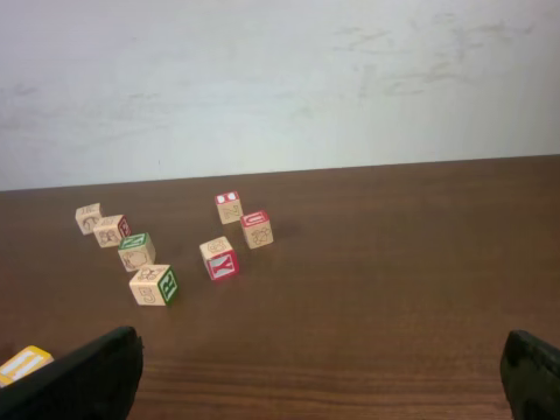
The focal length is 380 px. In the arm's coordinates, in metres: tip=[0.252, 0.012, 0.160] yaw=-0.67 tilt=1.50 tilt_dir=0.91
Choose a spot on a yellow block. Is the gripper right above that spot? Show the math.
Yellow block: at (22, 364)
Spot straight below the gripper: below the image
Offset right in the image ≈ -0.245 m
Offset up in the image ≈ 0.126 m
Image right, in the arm's axes = (cos(yaw), sin(yaw)) = (cos(-0.67), sin(-0.67)) = (0.784, -0.621)
Image up, in the arm's axes = (-sin(yaw), cos(yaw)) = (0.621, 0.784)
Move = offset right × image right + offset up × image up = -0.245 × (0.784, -0.621) + 0.126 × (0.621, 0.784) = (-0.114, 0.251) m
Goal = tip + move = (0.252, 0.012) + (-0.114, 0.251) = (0.138, 0.263) m
Distance to move = √((-0.114)² + 0.251²) = 0.276 m
Lined up (within 0.02 m)? 0.276 ≥ 0.02, so no
